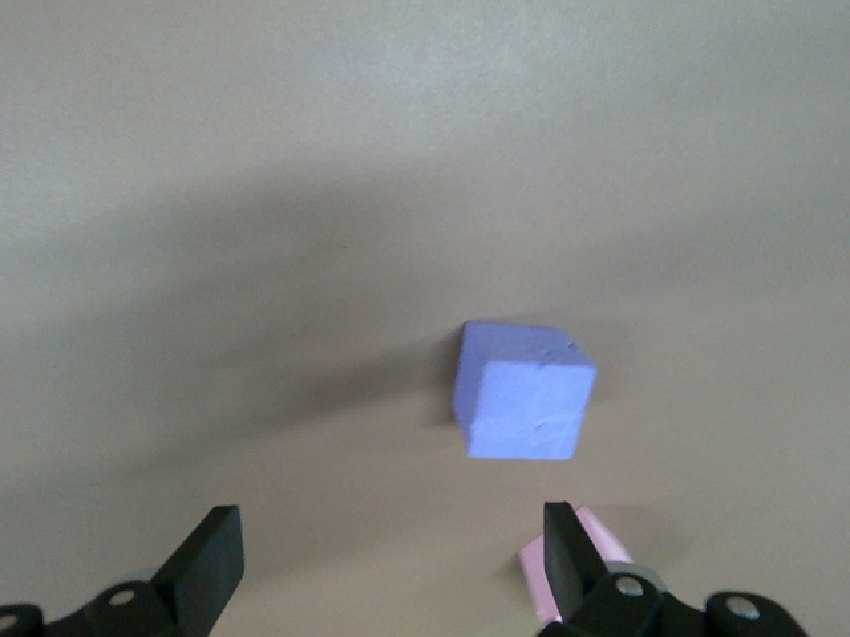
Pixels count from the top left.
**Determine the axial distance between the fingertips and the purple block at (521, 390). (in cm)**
10.7

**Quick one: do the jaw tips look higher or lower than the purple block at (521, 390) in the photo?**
lower

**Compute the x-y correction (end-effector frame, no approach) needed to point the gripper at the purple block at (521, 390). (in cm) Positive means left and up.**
[-6.1, 1.1]

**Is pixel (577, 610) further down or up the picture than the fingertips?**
down

